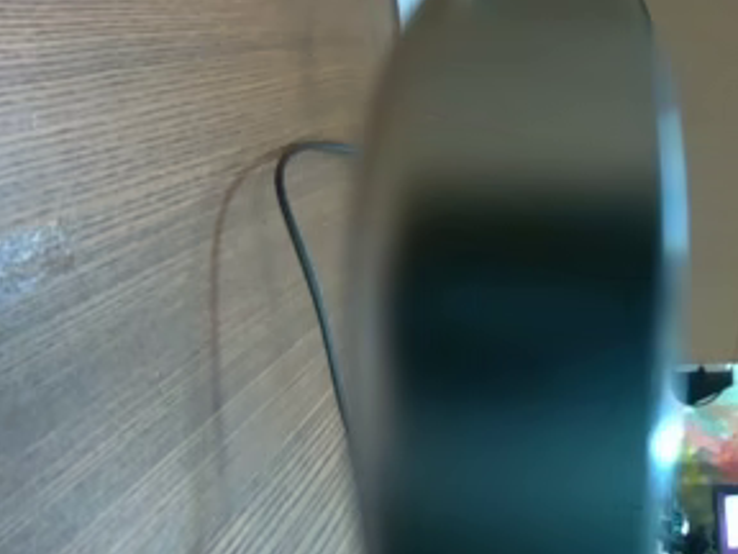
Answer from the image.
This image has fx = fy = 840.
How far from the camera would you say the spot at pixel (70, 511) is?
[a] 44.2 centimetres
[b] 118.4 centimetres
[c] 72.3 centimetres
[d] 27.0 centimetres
[d]
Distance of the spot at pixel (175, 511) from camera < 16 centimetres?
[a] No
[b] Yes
[a]
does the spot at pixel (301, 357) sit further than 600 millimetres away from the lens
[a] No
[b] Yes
[a]
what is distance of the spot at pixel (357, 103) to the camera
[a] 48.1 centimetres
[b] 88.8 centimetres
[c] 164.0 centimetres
[a]
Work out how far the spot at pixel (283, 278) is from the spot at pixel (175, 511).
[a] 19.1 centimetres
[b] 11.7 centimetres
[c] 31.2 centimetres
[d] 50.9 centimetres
[b]
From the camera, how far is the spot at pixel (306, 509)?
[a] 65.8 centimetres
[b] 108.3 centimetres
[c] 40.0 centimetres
[c]
